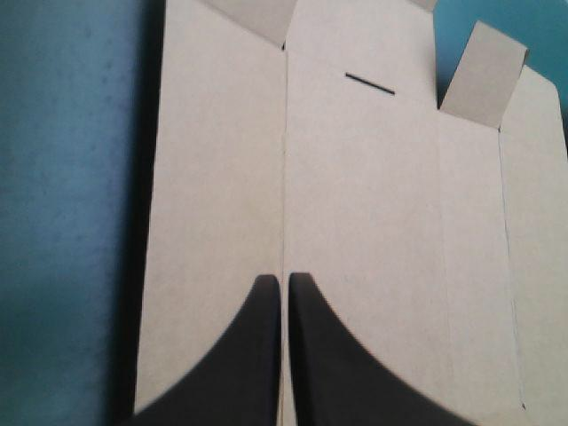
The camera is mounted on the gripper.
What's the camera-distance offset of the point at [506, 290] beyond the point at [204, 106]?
17.5 centimeters more distance.
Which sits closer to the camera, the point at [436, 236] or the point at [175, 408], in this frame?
the point at [175, 408]
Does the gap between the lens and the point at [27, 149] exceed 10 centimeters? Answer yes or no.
yes
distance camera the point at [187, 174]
I'd say 25.3 centimeters.
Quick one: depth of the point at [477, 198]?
It's about 43.4 centimeters away.
